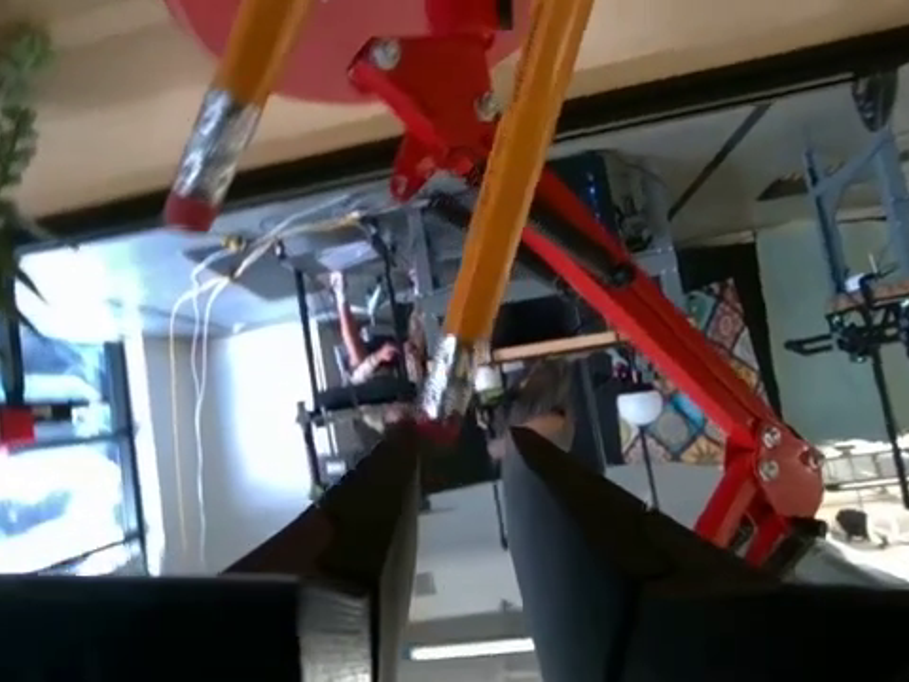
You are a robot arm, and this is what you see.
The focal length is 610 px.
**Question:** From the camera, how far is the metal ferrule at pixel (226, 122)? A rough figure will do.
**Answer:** Around 0.08 metres.

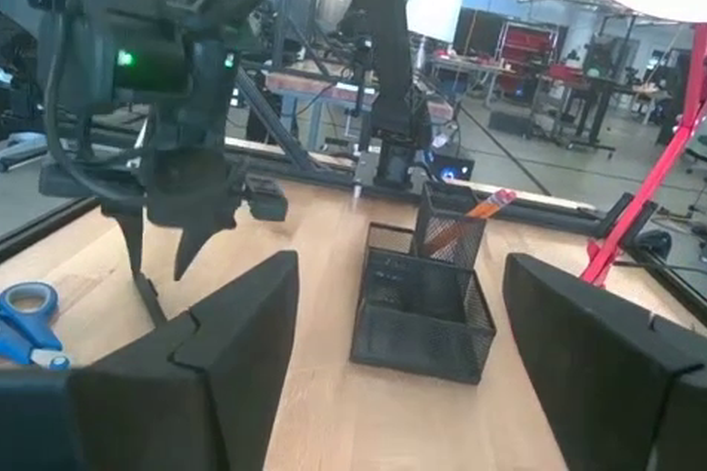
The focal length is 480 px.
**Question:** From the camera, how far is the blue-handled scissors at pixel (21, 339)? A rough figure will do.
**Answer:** Around 0.34 metres.

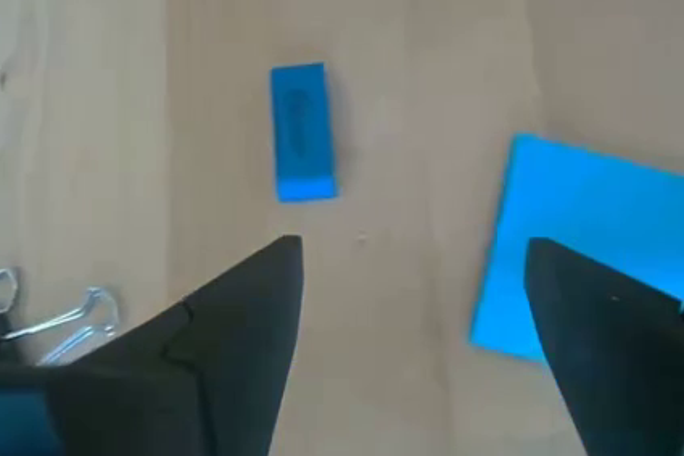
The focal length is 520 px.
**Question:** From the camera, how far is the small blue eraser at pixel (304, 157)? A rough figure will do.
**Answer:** Around 0.18 metres.

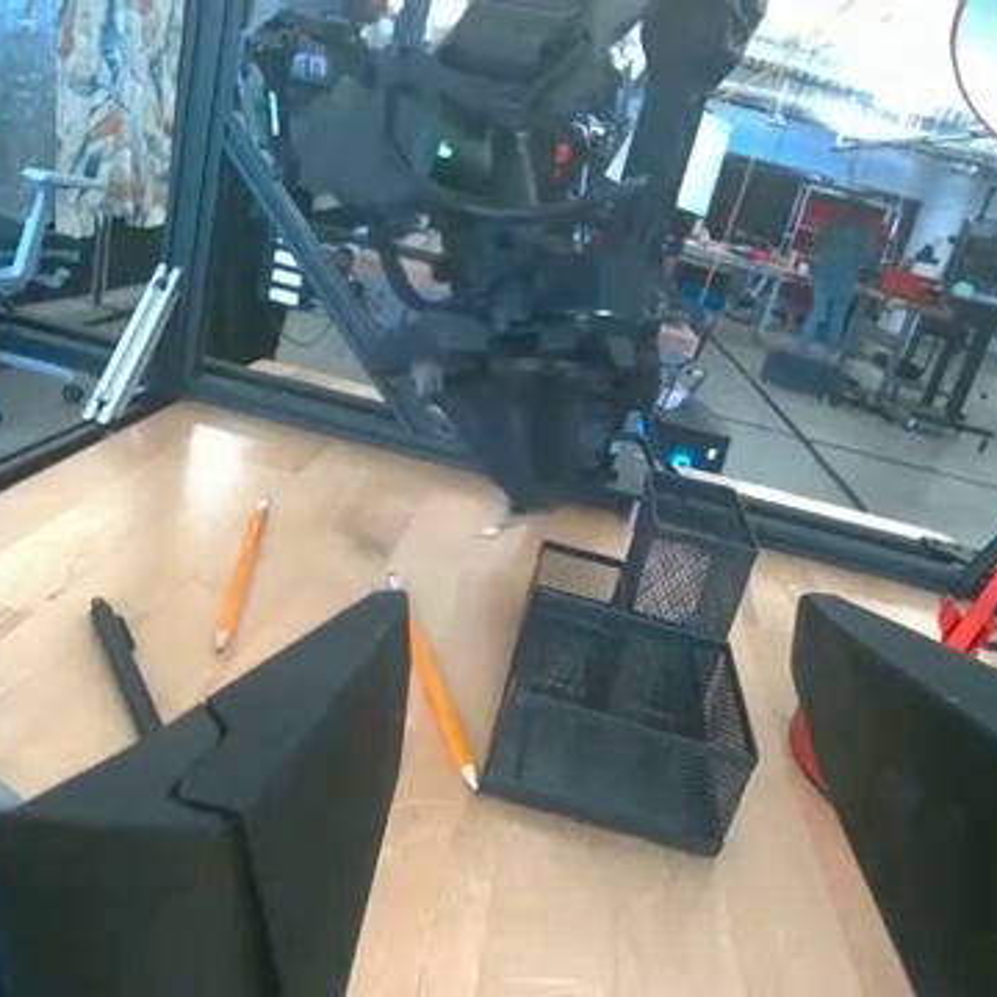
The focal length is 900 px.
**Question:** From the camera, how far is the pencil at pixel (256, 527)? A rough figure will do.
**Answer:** Around 0.58 metres.

